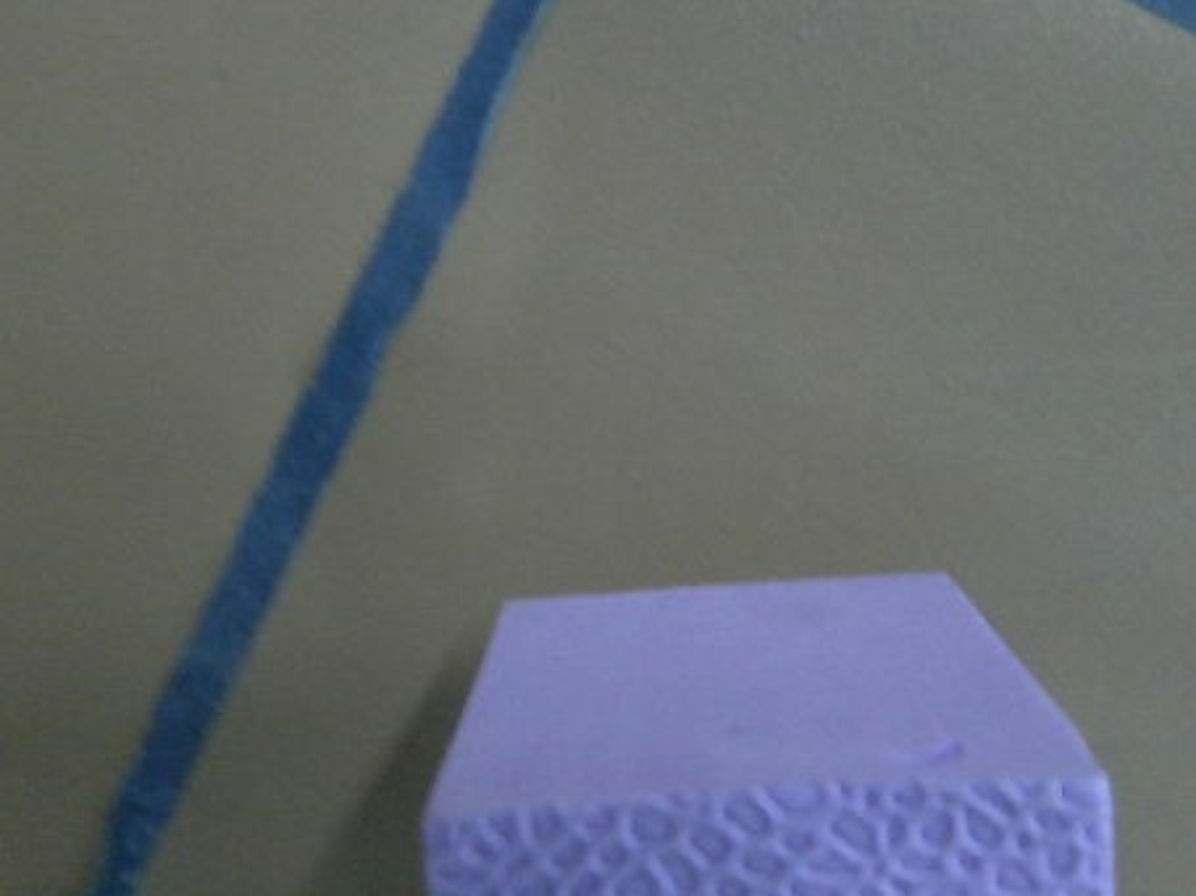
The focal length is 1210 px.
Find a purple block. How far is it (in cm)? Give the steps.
Position in the image: (789, 789)
Endpoints: (435, 790), (1107, 790)
Size in pixels = 1107 - 435 = 672 px
Physical size ≈ 5.8 cm
Distance from the camera = focal length × physical size / size in pixels = 1210 × 5.8 / 672 = 10.4 cm
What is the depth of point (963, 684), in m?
0.127
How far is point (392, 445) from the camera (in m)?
0.192
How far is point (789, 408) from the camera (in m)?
0.191
